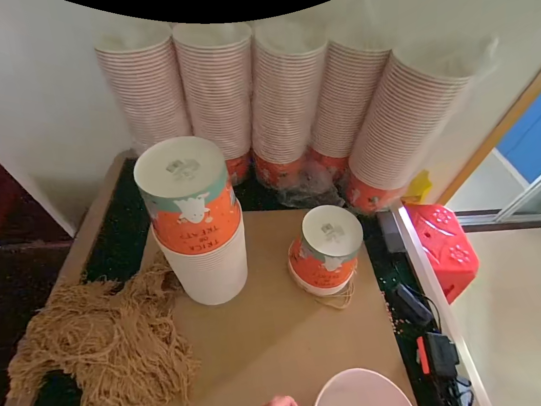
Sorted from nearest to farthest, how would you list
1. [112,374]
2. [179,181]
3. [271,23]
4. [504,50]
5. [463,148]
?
[179,181]
[112,374]
[271,23]
[504,50]
[463,148]

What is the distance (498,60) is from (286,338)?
124.3cm

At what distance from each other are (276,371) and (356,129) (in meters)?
0.60

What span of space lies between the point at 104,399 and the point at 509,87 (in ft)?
5.12

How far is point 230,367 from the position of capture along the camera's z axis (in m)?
0.60

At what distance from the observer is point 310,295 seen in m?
0.68

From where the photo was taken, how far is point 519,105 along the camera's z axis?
109.4 cm

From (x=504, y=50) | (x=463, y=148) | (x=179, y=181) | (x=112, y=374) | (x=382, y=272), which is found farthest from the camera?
(x=463, y=148)

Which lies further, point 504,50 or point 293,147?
point 504,50

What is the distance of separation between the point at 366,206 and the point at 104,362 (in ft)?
2.31

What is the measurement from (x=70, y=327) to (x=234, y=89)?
0.62 meters

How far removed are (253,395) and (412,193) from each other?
0.98 metres

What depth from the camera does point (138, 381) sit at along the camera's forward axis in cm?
53.8

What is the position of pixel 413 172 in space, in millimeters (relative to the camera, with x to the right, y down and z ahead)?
(371, -80, 721)

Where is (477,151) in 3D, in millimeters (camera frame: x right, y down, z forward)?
(946, -236, 1268)

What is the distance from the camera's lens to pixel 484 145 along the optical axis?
124.1 centimetres

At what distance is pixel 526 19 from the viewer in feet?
3.14

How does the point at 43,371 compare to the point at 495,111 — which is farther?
the point at 495,111

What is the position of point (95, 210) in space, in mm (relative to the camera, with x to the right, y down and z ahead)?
(-479, 19, 763)

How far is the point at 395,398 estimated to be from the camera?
489 millimetres

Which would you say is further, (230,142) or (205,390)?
(230,142)

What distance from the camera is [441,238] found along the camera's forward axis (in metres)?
1.01

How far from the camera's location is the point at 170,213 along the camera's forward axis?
401 millimetres
